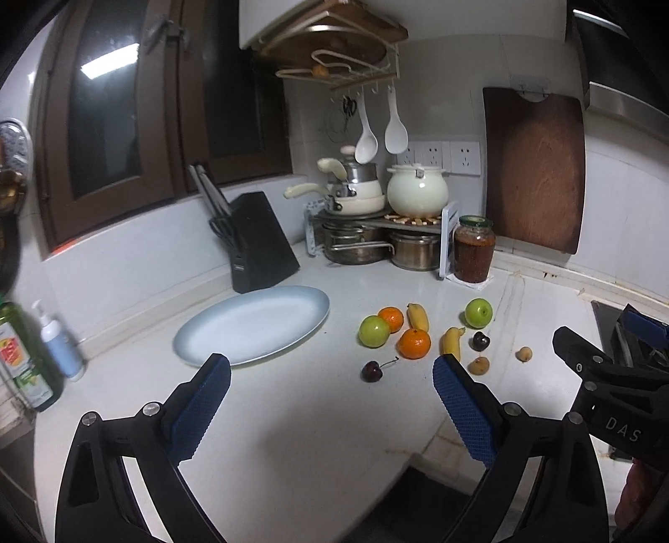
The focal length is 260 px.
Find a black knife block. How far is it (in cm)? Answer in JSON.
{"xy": [261, 242], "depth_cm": 56.4}
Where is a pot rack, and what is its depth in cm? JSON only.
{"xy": [376, 225], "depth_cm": 59.9}
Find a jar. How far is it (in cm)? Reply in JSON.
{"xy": [473, 248], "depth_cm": 49.5}
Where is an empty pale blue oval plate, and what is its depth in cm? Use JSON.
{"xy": [251, 324], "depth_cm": 47.6}
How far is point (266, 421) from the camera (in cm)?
27.7
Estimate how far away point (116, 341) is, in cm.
42.3
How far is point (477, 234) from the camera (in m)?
0.489
